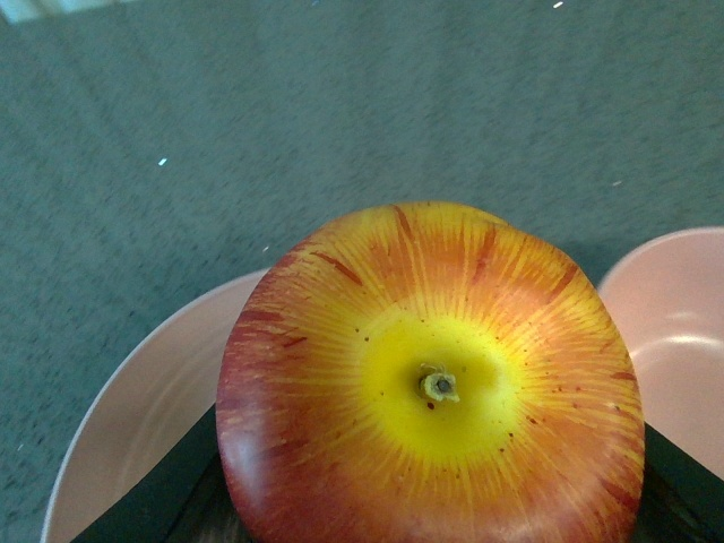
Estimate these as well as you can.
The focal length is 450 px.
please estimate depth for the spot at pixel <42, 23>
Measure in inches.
Around 14.5 inches.
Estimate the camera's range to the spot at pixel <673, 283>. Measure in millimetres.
Maybe 195 millimetres.
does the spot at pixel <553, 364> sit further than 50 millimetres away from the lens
Yes
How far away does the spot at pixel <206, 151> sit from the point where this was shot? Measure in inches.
Estimated at 11.4 inches.
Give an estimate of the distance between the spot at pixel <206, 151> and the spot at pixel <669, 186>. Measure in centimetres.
I get 28.4 centimetres.
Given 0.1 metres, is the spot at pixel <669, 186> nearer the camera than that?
No
